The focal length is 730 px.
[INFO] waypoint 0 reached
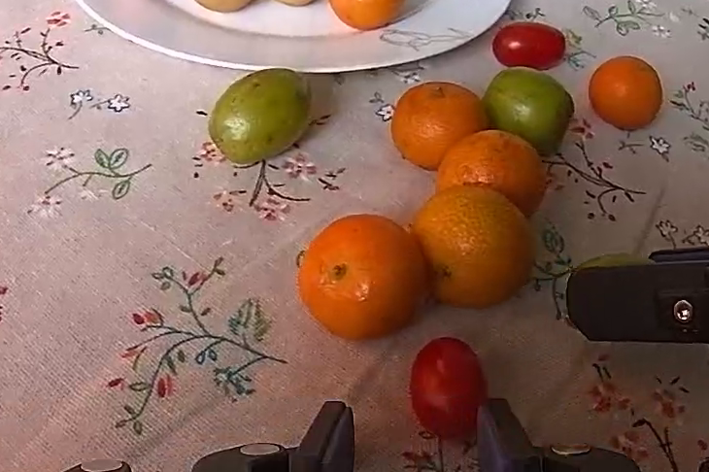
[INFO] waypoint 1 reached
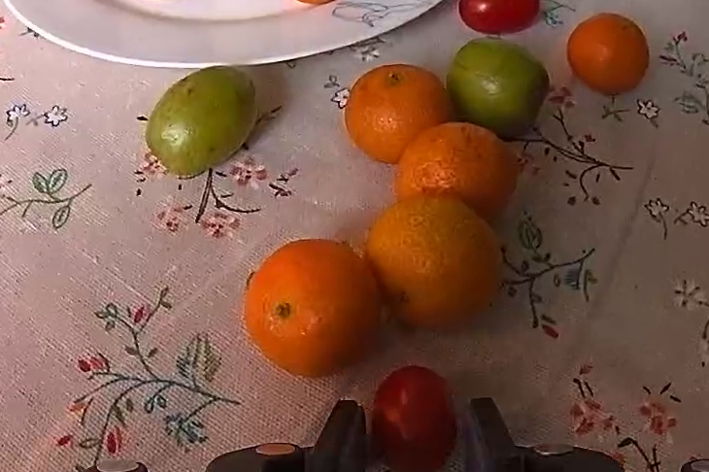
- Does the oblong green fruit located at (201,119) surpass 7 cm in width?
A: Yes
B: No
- B
